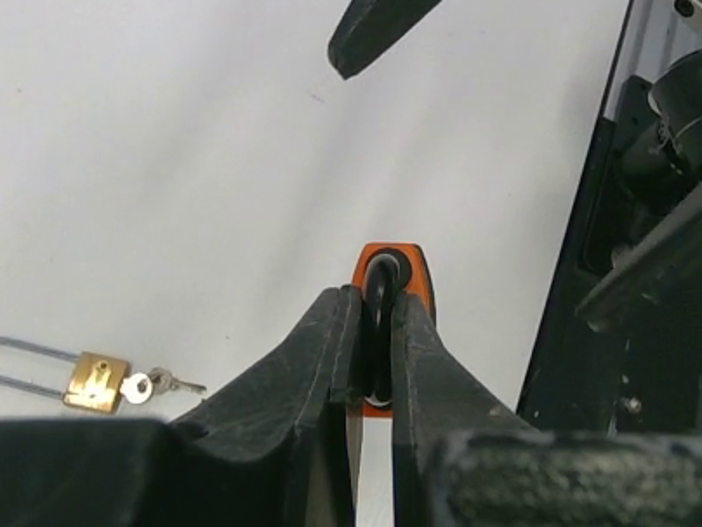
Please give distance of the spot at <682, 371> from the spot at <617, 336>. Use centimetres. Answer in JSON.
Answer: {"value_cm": 5.6}
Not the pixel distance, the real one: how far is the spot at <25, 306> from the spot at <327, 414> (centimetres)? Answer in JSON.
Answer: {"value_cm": 36.8}
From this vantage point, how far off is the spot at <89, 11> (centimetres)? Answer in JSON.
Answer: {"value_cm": 47.7}
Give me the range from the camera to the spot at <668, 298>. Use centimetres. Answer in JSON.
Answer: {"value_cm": 50.3}
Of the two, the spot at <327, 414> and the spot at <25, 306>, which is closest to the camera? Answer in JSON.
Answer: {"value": "spot at <327, 414>"}
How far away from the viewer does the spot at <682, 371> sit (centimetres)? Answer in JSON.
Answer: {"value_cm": 48.5}
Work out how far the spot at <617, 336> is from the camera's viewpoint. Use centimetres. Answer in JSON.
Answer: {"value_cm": 48.2}
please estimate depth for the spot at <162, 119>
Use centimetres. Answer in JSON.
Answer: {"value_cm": 46.1}
